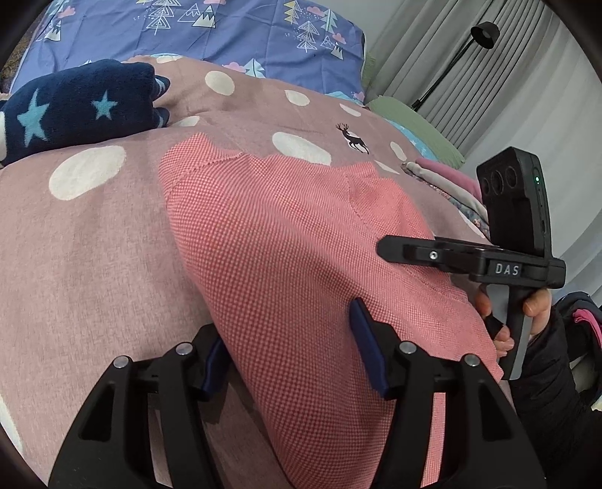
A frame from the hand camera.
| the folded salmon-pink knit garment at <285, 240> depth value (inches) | 4.0 |
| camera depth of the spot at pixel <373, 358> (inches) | 3.0 |
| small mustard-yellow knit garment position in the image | not in frame |
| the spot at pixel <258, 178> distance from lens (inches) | 4.9 |
